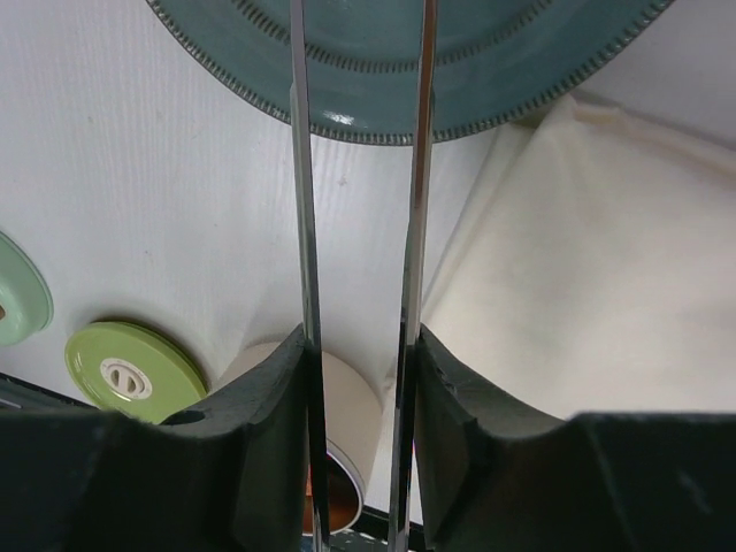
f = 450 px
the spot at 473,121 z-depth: 0.173 m
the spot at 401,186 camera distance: 0.214 m
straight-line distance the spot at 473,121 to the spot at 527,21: 0.037 m
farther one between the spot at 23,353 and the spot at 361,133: The spot at 23,353
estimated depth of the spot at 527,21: 0.156 m
